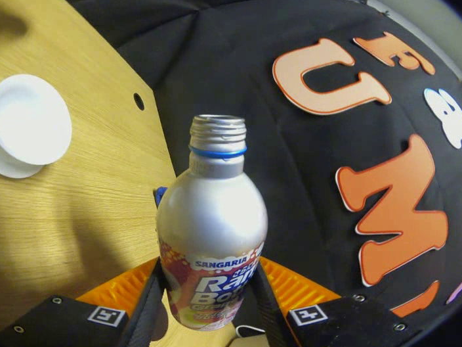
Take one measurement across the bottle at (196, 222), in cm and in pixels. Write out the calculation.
Physical size ≈ 5.4 cm
Endpoints: (156, 222), (267, 222)
Apparent size = 267 − 156 = 111 px
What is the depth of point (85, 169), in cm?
26.0
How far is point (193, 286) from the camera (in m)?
0.10
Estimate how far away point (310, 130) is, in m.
0.41
